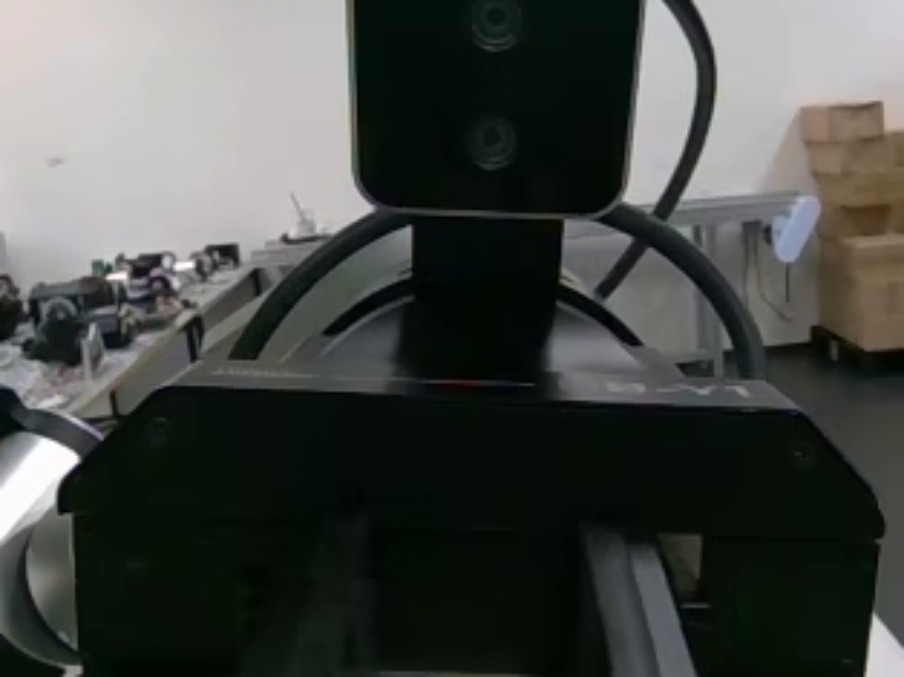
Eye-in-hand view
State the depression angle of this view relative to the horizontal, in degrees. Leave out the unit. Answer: 11
